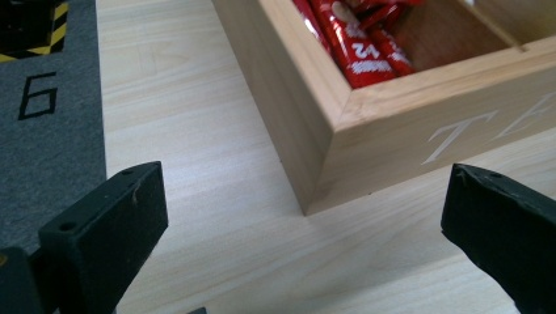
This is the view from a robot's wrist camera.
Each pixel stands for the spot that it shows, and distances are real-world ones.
How far do you reckon pixel (x=420, y=15) is from pixel (x=198, y=155)?
Answer:
roughly 5.3 inches
Pixel (x=198, y=155) vs pixel (x=277, y=58), which is nearer the lens?
Answer:
Closer: pixel (x=277, y=58)
How far from the camera would you say pixel (x=125, y=153) is?
Answer:
Depth: 6.3 inches.
Depth of pixel (x=531, y=46) from the viewer?
Answer:
Roughly 4.0 inches.
Distance of pixel (x=509, y=113) from the lens?
Answer:
It's 4.8 inches away.
Say the depth of pixel (x=92, y=182).
Answer:
Its depth is about 32.2 inches.
Is pixel (x=420, y=15) less than 2.9 inches out from the lens?
Answer:
No
